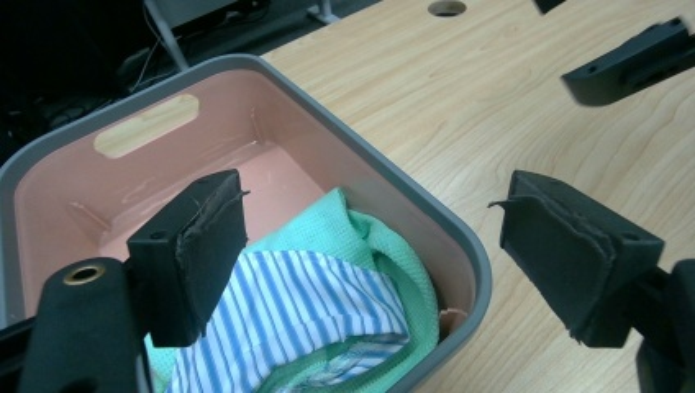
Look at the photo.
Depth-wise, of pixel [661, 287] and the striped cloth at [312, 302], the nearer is pixel [661, 287].
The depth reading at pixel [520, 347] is 20.9cm.
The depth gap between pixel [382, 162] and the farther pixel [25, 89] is 130.6cm.
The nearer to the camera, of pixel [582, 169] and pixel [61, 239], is pixel [61, 239].
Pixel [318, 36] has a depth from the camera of 46.3cm.
